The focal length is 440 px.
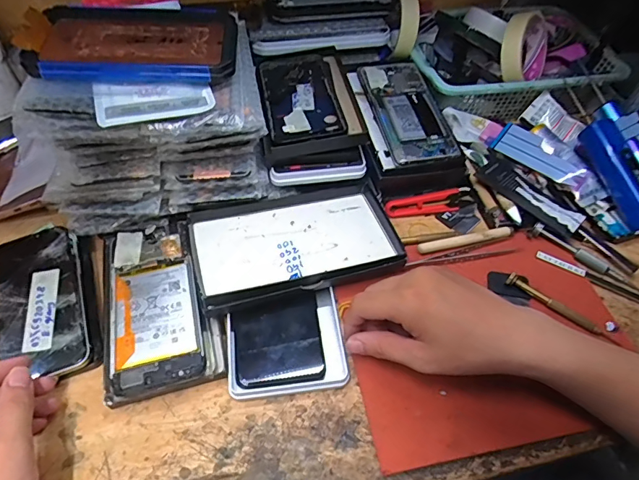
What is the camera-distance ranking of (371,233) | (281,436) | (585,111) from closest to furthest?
1. (281,436)
2. (371,233)
3. (585,111)

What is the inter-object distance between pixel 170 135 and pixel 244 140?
0.213 ft

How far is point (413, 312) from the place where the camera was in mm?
324

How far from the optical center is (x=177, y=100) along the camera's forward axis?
1.209 feet

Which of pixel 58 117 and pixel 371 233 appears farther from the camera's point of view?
pixel 371 233

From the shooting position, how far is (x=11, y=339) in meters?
0.369

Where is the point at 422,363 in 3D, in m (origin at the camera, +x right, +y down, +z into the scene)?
(0.078, 0.094, 0.335)

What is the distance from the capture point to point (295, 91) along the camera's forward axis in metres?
0.489

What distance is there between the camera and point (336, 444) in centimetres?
34.8

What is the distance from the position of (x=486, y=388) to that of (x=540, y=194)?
231 mm

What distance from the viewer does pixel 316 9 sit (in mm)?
505

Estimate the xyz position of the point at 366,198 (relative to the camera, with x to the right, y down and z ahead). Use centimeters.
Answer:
(5.1, -4.5, 47.5)

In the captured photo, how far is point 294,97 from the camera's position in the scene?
0.483 meters

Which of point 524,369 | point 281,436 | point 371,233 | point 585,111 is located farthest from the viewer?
point 585,111

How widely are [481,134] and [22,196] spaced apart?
0.523m

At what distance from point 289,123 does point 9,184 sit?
30.3 centimetres

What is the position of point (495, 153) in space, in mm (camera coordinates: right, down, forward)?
(210, -103, 526)

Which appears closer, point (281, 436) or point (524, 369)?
point (524, 369)

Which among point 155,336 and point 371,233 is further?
point 371,233

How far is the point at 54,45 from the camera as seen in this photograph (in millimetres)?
376

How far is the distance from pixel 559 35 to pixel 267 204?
43.5 cm

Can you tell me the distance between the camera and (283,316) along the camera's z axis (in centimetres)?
40.2

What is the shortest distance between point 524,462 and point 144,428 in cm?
30.0
